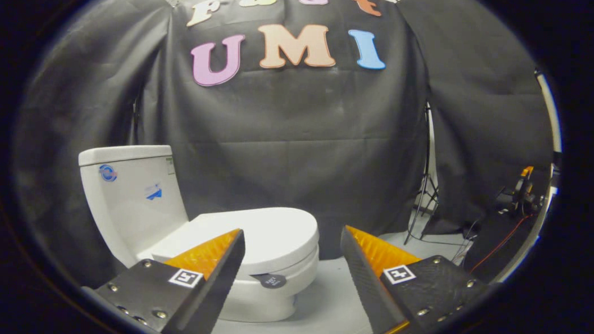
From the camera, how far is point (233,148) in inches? 29.5 inches
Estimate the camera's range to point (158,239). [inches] 14.3 inches
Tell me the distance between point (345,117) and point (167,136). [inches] 32.4 inches
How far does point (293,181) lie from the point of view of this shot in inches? 30.5 inches
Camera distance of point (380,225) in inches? 35.9 inches
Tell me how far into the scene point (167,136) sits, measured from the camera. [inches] 28.2 inches
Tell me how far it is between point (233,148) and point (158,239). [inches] 20.2 inches
